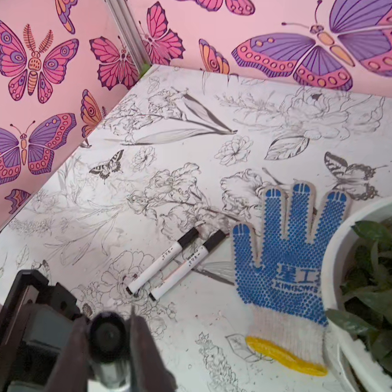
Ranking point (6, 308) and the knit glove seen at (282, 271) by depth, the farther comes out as the knit glove seen at (282, 271).
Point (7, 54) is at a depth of 0.549 meters.
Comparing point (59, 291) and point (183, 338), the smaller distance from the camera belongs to point (59, 291).
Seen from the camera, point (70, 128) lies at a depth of 0.738 meters.
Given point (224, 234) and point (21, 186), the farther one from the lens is point (21, 186).
